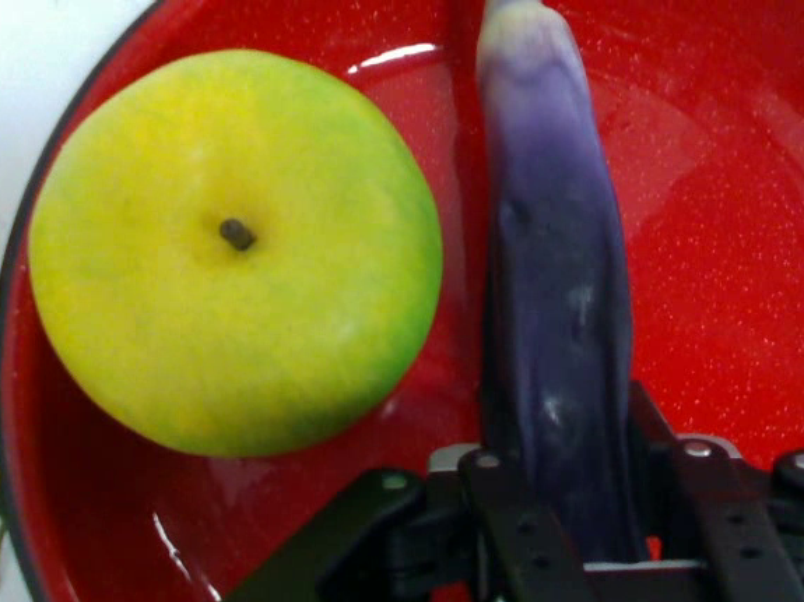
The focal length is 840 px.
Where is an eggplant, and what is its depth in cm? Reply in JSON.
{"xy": [555, 309], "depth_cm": 17.1}
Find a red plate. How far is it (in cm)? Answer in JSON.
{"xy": [762, 267], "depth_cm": 23.0}
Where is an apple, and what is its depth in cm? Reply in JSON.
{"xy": [238, 252], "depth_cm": 15.6}
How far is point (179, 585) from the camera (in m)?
0.198
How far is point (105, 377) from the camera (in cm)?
15.6
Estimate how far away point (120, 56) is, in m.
0.189
